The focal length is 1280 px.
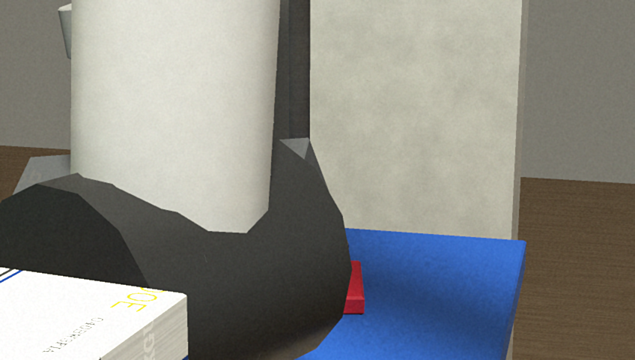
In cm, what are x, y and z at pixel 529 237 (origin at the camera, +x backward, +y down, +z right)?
(-422.5, 18.9, 70.0)

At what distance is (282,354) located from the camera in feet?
1.73

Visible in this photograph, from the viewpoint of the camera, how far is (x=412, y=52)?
190.6 cm

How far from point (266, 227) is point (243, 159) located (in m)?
0.03

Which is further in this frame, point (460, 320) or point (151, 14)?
point (460, 320)

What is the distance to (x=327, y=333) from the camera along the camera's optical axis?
552mm

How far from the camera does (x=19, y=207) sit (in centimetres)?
48.7

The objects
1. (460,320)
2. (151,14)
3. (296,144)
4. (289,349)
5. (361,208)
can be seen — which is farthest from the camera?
(361,208)

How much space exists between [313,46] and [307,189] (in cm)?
142.4

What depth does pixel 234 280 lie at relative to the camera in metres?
0.48

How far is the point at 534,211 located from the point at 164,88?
13.565ft

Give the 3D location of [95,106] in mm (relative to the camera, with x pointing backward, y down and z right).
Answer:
(-474, -27, -82)

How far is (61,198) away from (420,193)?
151.1 cm

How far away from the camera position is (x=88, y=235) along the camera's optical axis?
465 millimetres

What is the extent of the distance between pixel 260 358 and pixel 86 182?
0.10m

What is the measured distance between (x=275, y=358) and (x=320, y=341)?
1.36 inches

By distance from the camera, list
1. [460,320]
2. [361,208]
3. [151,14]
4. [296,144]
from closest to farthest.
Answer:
[151,14] < [296,144] < [460,320] < [361,208]

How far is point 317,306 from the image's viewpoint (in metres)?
0.53

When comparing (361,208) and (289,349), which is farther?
(361,208)

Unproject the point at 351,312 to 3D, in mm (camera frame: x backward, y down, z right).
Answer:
(-965, 100, 26)

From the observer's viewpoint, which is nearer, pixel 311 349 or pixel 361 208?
pixel 311 349

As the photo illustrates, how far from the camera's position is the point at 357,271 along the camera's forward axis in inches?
40.13

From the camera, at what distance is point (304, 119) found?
96.4 cm
